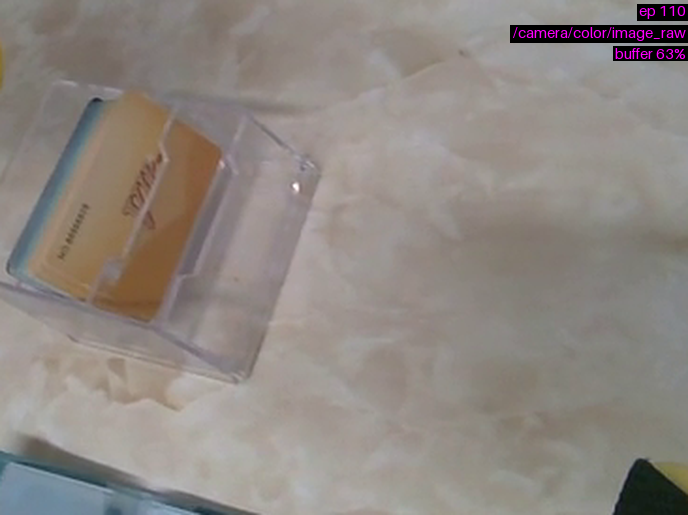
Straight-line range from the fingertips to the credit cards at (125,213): 22.1 centimeters.
